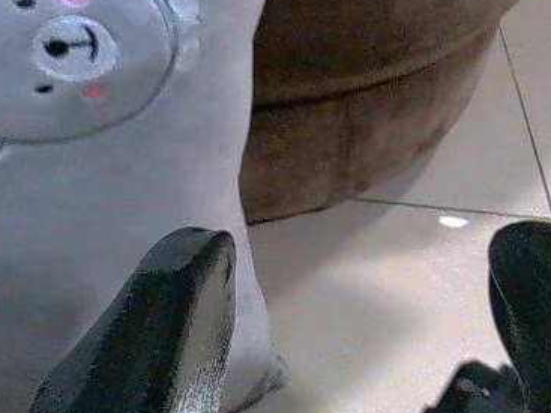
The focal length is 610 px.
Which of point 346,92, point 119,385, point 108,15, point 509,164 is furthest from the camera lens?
point 509,164

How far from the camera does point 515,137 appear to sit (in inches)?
28.35

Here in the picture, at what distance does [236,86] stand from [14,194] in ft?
0.343

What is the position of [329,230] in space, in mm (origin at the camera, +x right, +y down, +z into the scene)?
(55, 25, 611)

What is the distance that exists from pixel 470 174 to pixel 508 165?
5.2 cm

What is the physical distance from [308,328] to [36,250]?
12.48 inches

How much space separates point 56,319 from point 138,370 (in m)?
0.247

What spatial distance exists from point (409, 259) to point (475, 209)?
109 mm

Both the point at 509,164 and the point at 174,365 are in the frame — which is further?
the point at 509,164

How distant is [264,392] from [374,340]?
4.25 inches

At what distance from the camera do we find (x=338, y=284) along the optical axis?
56.9cm

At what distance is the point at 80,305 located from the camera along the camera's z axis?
0.959 ft

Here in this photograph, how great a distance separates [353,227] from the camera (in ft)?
2.018

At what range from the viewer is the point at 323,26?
1.257 feet

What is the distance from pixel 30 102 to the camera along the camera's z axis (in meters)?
0.220

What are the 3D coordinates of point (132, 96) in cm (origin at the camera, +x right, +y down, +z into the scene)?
(-5.5, -4.2, 23.5)

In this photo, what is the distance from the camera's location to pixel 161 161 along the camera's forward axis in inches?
10.40

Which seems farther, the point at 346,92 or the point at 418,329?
the point at 418,329

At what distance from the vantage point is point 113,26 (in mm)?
216

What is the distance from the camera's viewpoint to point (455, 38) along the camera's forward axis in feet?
1.520

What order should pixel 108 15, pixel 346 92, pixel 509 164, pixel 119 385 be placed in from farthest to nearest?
pixel 509 164
pixel 346 92
pixel 108 15
pixel 119 385

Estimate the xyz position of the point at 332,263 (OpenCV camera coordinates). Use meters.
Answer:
(0.055, 0.055, 0.584)
